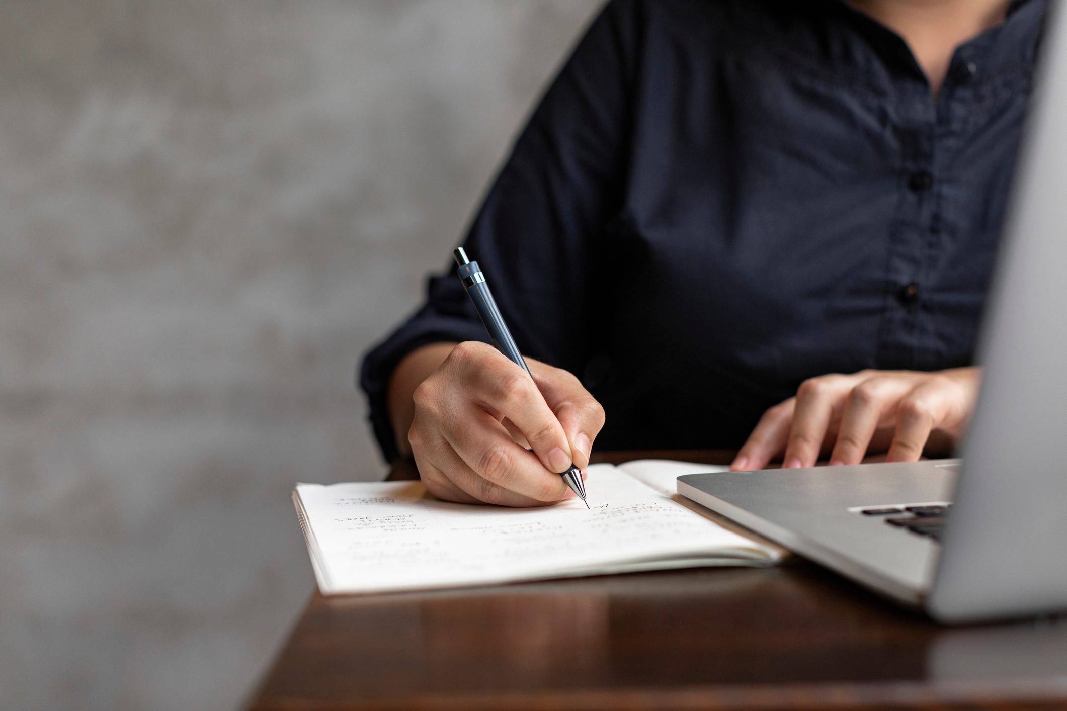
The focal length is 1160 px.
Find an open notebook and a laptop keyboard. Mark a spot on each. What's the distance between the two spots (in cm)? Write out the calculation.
Open notebook: at (514, 536), depth ≈ 56.1 cm
Laptop keyboard: at (912, 518), depth ≈ 52.4 cm
Offset across the image ≈ 18.1 cm
Depth offset = 56.1 - 52.4 = 3.7 cm
Total distance = √(offset across the image² + depth offset²) = √(18.1² + 3.7²) = 18.5 cm
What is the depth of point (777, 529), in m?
0.533
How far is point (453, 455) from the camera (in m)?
0.646
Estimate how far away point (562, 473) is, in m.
0.617
